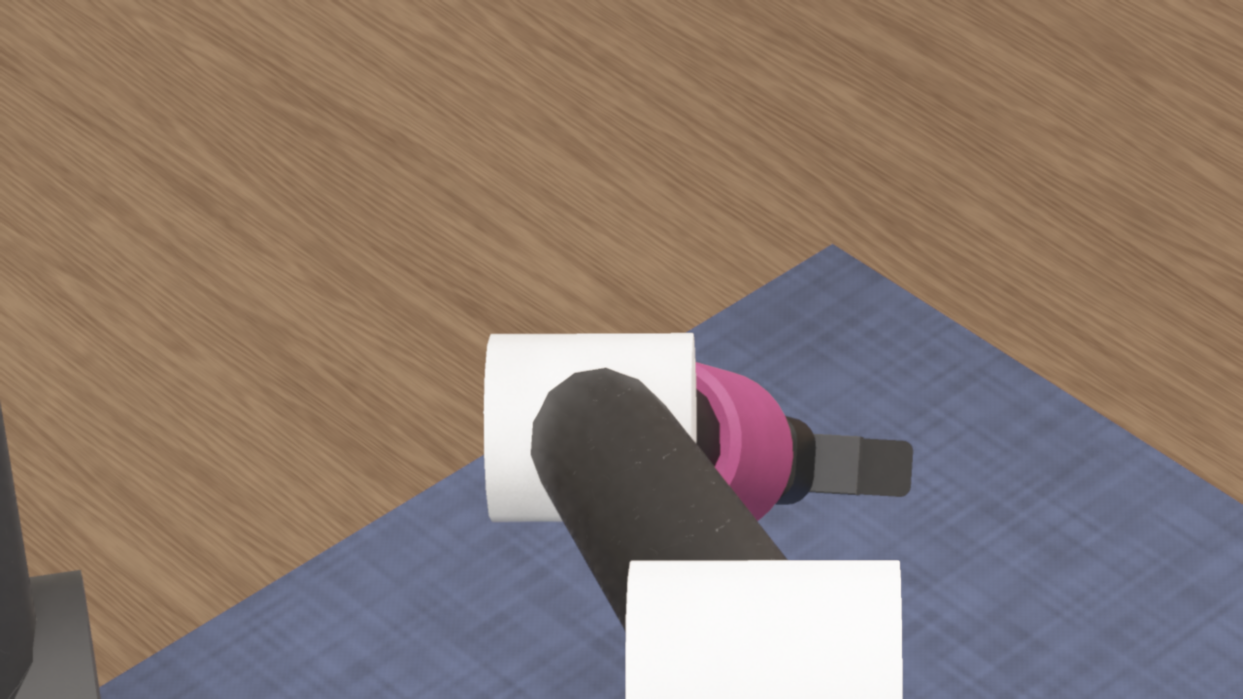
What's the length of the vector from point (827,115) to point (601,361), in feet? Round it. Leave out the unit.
7
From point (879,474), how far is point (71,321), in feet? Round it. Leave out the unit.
6
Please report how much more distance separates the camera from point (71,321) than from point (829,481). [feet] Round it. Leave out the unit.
6
